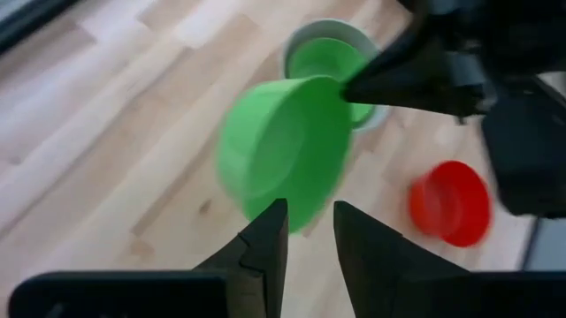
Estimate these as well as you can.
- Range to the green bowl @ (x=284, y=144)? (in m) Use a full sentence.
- The distance from the camera to the green bowl @ (x=284, y=144) is 0.241 meters.
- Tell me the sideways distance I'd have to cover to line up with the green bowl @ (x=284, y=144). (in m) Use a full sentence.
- To line the gripper up with the green bowl @ (x=284, y=144), it needs to move 0.012 meters left.
